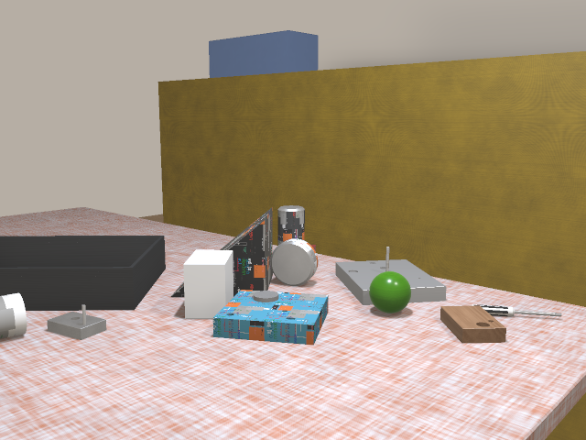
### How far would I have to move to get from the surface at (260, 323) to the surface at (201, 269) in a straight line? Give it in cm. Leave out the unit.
14.0

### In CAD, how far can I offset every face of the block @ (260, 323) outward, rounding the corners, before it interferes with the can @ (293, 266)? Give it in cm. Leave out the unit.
12.6

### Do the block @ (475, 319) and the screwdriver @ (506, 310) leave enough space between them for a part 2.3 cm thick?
Nope

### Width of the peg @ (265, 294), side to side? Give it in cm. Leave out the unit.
4.0

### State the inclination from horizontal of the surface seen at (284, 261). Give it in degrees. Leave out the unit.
90

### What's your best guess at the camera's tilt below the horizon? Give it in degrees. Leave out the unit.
10

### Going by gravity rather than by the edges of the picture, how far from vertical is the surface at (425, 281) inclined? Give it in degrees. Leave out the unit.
90

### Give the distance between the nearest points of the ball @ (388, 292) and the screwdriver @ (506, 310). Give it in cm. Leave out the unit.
9.6

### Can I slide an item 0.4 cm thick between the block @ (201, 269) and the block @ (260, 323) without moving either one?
Yep

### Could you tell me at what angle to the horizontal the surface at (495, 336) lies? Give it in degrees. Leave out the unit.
90

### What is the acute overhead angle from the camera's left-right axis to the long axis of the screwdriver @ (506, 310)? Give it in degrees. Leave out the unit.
11

